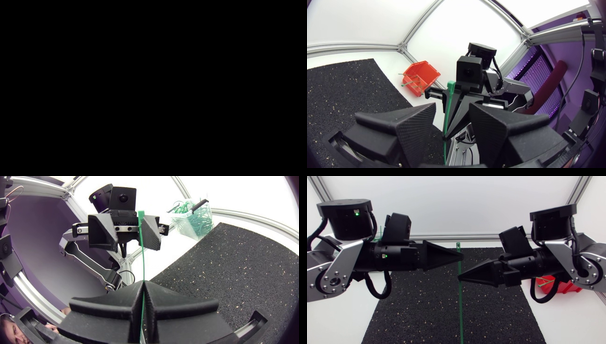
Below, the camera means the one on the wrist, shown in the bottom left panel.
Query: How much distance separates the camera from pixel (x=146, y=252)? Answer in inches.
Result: That's 31 inches.
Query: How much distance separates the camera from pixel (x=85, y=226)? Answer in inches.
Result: That's 6 inches.
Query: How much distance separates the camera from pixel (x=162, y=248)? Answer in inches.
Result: That's 27 inches.
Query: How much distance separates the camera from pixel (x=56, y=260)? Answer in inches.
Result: That's 49 inches.
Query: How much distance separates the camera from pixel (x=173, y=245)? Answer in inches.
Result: That's 24 inches.
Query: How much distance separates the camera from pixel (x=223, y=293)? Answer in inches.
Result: That's 9 inches.
